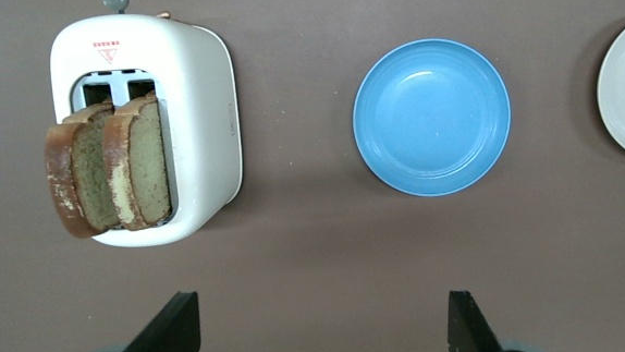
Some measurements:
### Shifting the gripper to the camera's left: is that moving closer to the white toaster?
yes

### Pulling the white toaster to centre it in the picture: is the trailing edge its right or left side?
left

